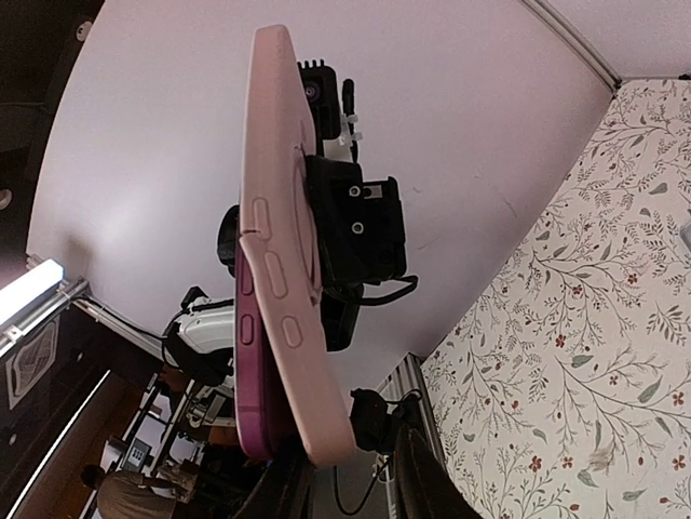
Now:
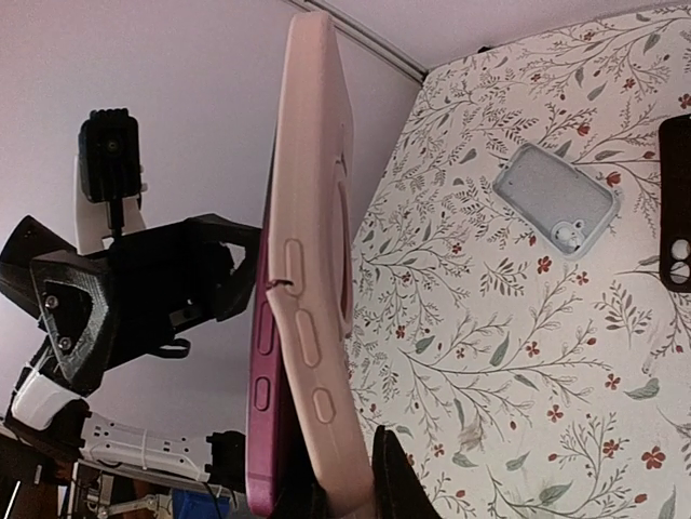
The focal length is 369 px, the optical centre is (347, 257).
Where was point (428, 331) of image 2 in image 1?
[588, 349]
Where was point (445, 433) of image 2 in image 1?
[578, 448]
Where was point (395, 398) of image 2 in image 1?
[540, 402]
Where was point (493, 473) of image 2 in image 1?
[610, 497]
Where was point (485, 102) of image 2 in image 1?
[682, 137]
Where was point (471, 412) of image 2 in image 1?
[608, 437]
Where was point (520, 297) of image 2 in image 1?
[681, 347]
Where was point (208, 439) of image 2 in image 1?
[352, 393]
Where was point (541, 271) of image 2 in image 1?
out of view
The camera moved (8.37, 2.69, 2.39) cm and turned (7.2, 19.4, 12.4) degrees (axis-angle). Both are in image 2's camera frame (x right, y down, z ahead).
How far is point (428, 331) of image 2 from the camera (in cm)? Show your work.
In image 1: (588, 349)
Lens distortion: too large to triangulate
Depth by eye ≈ 41.7 cm
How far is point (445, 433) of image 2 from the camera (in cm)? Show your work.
In image 1: (578, 448)
Lens distortion: too large to triangulate
Depth by eye ≈ 33.4 cm
